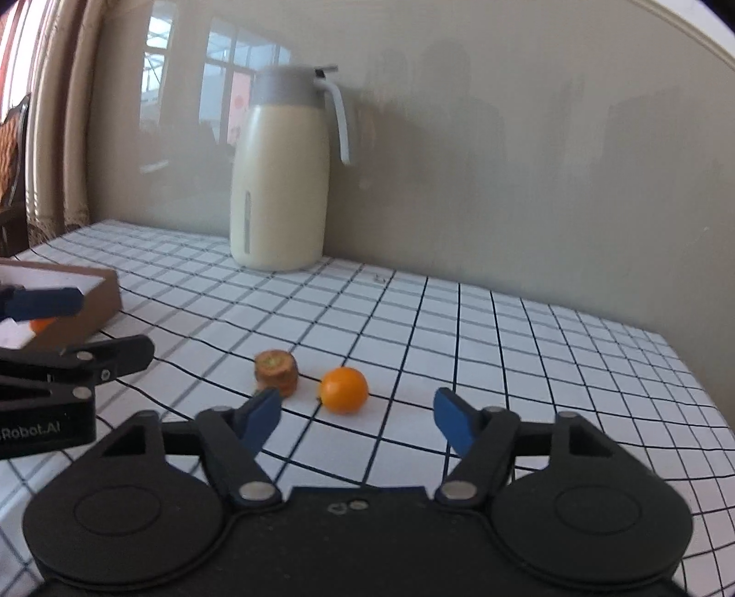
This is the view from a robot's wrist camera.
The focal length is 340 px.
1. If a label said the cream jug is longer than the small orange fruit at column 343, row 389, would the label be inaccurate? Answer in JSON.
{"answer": "no"}
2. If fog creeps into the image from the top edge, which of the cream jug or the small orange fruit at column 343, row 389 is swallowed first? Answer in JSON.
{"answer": "the cream jug"}
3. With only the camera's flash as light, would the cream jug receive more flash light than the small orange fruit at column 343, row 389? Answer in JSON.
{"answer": "no"}
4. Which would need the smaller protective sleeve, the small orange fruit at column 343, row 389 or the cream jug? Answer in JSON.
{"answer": "the small orange fruit"}
